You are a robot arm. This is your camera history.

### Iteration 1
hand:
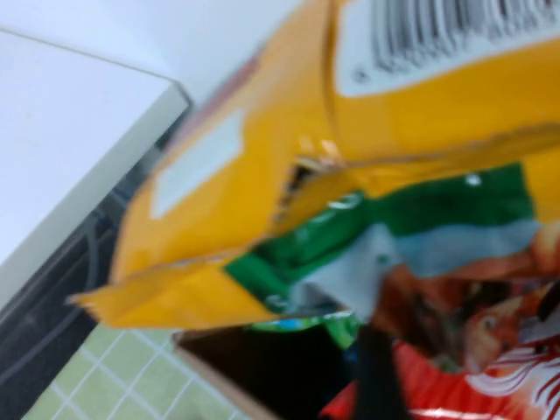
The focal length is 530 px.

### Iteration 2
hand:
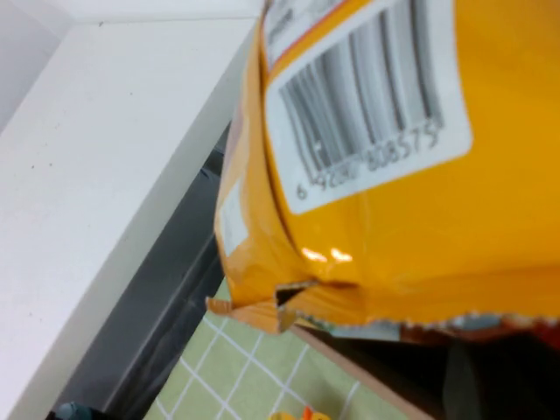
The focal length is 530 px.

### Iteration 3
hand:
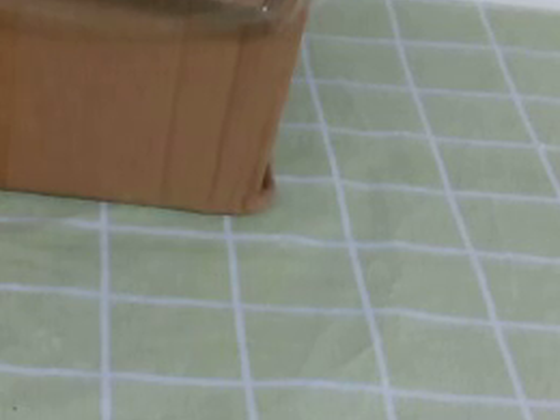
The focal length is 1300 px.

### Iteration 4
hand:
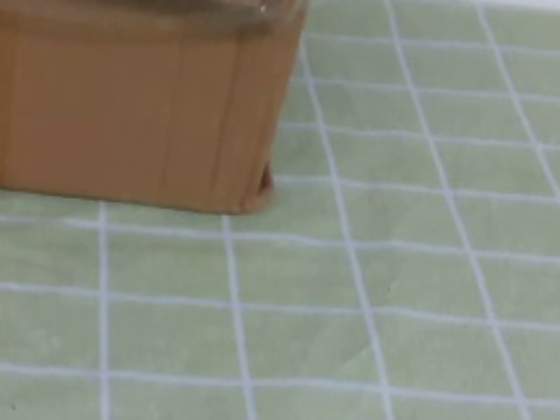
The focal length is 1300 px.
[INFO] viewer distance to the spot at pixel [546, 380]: 50.1 cm
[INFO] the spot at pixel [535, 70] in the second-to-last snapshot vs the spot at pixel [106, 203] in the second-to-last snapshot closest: the spot at pixel [106, 203] in the second-to-last snapshot
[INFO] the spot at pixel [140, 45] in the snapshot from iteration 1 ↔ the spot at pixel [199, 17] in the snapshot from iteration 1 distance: 14.0 cm
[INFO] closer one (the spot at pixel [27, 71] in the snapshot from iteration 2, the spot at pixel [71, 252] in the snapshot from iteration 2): the spot at pixel [71, 252] in the snapshot from iteration 2
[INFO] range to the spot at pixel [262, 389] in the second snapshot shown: 40.1 cm
